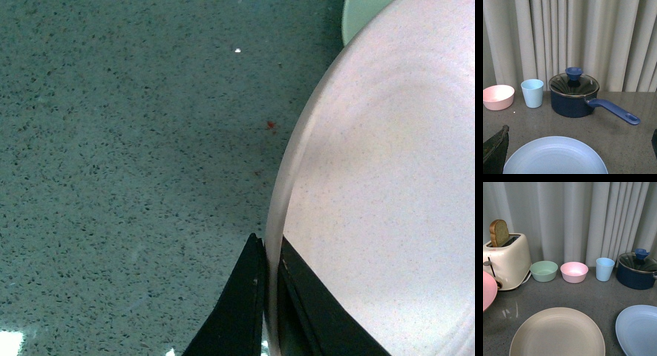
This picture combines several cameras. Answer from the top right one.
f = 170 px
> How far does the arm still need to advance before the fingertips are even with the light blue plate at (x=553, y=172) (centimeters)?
17.5 cm
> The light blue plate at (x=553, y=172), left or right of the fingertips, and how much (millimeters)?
left: 33 mm
